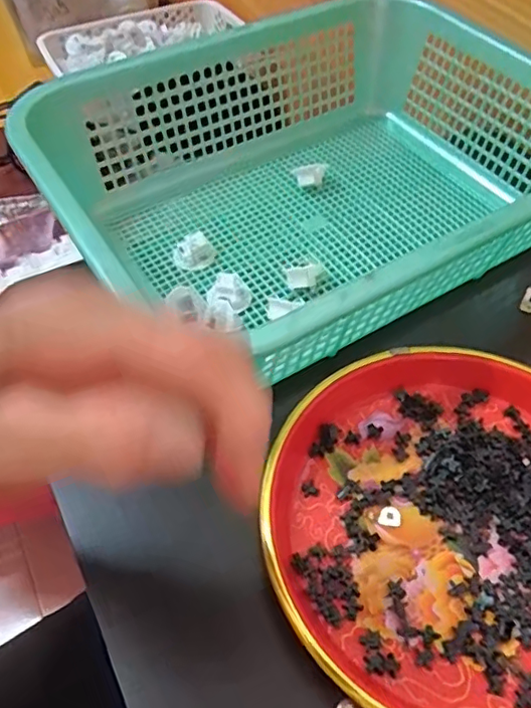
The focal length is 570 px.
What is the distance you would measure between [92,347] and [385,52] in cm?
48.0

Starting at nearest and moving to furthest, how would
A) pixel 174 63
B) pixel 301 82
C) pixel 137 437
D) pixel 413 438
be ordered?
pixel 137 437, pixel 413 438, pixel 174 63, pixel 301 82

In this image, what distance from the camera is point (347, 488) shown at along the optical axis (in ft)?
1.098

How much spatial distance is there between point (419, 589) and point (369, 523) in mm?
43

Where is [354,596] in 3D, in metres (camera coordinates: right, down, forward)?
(0.047, 0.130, 0.299)

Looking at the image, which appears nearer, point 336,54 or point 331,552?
point 331,552

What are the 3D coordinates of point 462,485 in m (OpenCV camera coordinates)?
(0.116, 0.078, 0.333)

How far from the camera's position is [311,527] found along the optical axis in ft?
1.056

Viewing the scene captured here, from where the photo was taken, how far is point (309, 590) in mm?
299

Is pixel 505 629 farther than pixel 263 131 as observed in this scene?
No

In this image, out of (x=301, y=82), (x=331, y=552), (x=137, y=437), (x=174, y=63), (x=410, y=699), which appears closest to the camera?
(x=137, y=437)

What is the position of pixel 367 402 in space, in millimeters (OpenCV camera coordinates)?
(66, 33, 371)

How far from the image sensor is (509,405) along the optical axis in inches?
14.64

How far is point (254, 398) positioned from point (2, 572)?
3.677 ft

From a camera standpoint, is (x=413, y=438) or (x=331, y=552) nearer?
(x=331, y=552)

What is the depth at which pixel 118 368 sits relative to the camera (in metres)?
0.154

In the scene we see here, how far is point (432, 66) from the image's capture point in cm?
52.8

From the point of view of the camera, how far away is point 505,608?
0.965 ft

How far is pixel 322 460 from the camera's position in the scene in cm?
34.7

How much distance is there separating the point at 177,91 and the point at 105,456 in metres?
0.404

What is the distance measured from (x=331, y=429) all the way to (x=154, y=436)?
0.220 metres

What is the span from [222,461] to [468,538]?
0.699ft

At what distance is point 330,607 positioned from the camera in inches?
11.61
